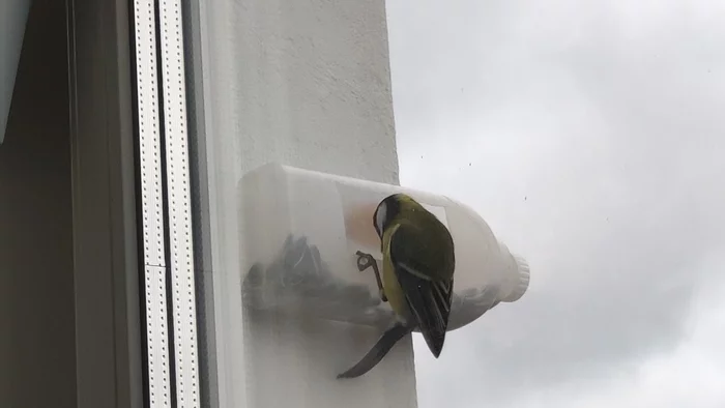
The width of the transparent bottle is 113 millimetres.
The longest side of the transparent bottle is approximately 230 millimetres.
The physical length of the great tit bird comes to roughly 130 millimetres.
